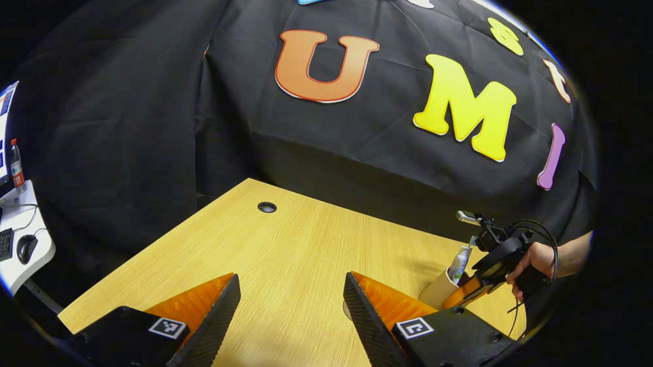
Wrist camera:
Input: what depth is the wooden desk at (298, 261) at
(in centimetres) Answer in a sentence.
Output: The distance between the lens and the wooden desk at (298, 261) is 39.7 centimetres.
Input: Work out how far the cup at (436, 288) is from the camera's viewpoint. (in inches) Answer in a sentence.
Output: The distance from the camera to the cup at (436, 288) is 13.2 inches.
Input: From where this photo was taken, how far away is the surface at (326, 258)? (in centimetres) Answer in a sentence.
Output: In camera coordinates, the surface at (326, 258) has a depth of 42.9 centimetres.
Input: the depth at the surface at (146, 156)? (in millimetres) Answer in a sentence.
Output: The surface at (146, 156) sits 468 millimetres from the camera.
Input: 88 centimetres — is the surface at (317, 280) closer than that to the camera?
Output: Yep
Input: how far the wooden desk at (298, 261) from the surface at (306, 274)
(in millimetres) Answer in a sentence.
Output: From the wooden desk at (298, 261) to the surface at (306, 274) it is 40 millimetres.
